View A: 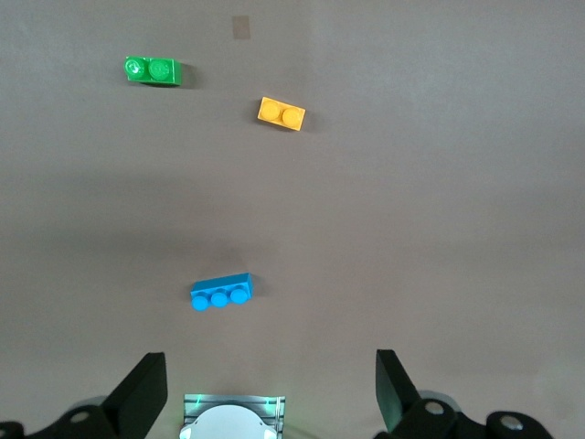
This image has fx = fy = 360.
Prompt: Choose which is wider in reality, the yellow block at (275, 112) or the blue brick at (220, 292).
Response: blue brick

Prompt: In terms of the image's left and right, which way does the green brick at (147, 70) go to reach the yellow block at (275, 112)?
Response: right

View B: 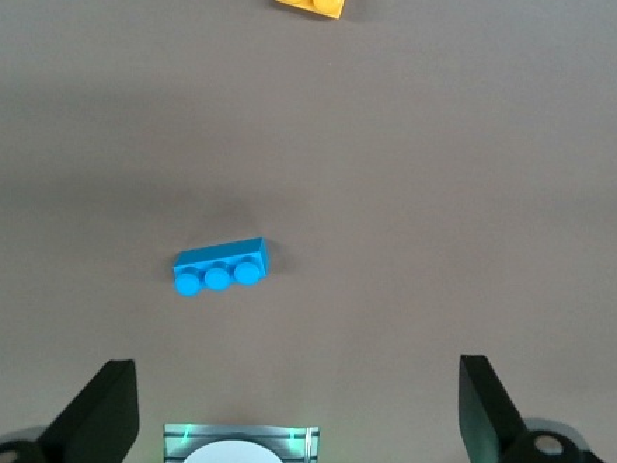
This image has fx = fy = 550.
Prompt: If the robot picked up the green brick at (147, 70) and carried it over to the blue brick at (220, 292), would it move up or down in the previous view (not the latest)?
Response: down

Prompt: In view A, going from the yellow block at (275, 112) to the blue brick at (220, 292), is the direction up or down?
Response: down

